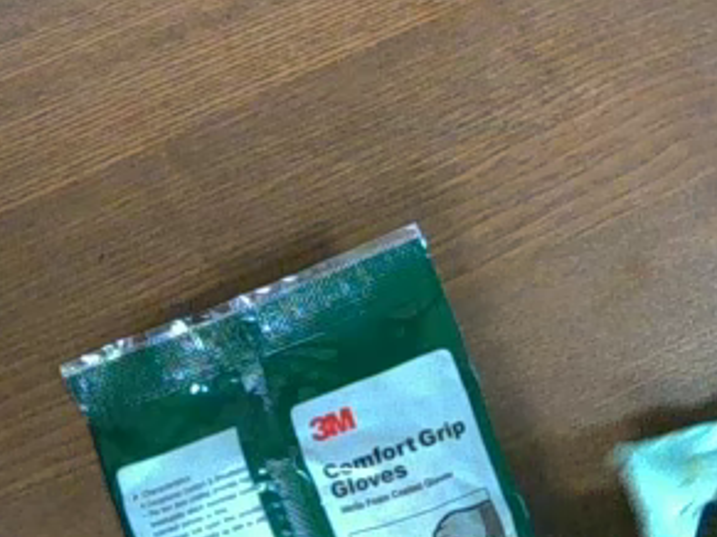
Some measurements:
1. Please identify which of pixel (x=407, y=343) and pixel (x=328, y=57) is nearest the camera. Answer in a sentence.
That would be pixel (x=407, y=343).
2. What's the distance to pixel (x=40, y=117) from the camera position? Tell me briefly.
Estimated at 31.2 cm.
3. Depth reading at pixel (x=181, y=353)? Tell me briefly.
Approximately 28.4 cm.
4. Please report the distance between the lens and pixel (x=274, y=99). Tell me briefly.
Around 32.0 cm.
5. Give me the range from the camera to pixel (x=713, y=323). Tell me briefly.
Estimated at 32.0 cm.
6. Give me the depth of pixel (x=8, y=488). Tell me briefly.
About 29.1 cm from the camera.
